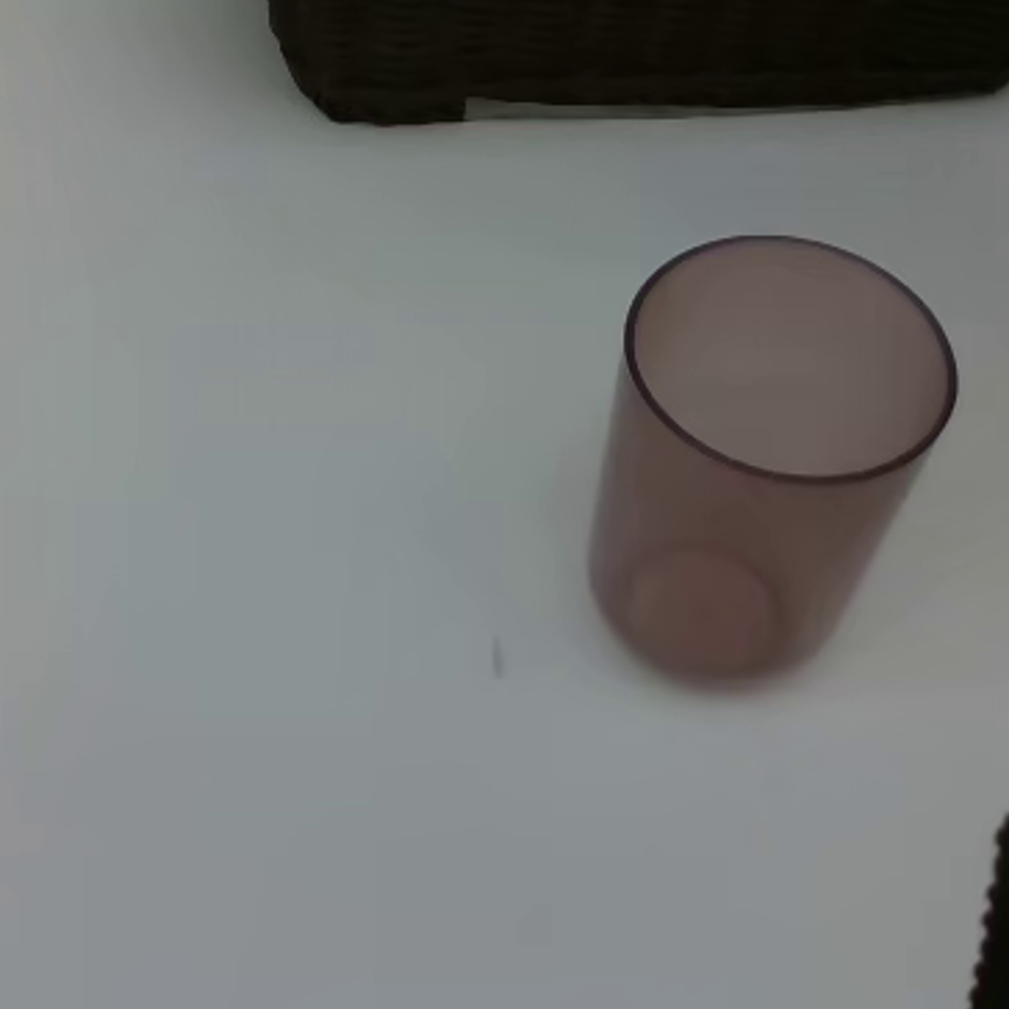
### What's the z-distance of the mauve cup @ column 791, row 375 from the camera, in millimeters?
Roughly 388 millimeters

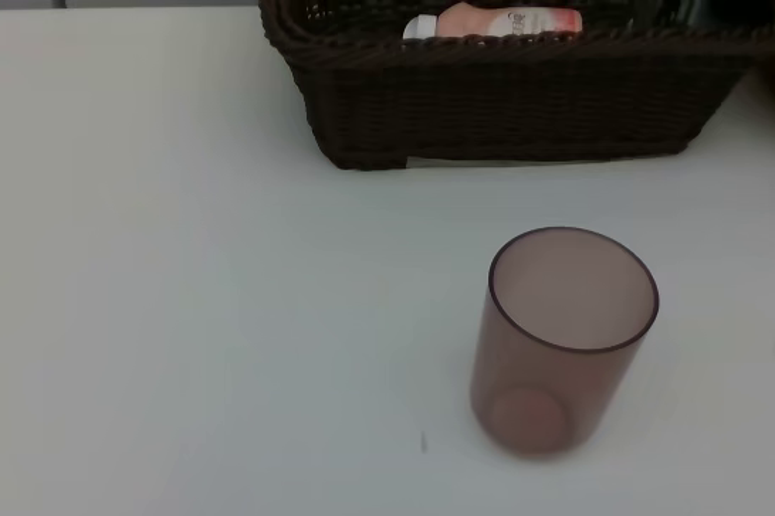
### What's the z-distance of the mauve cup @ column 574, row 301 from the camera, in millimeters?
Roughly 389 millimeters

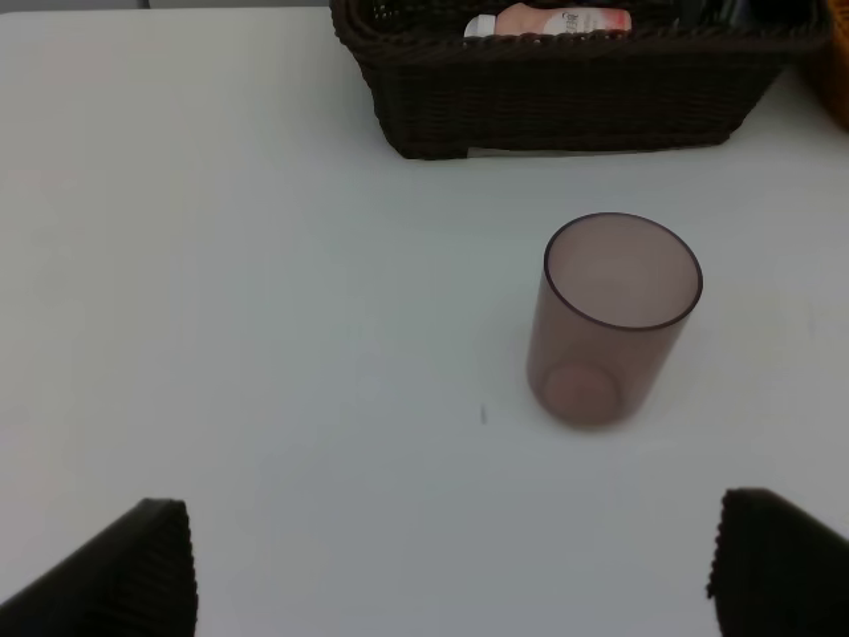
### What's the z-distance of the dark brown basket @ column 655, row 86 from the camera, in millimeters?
Roughly 490 millimeters

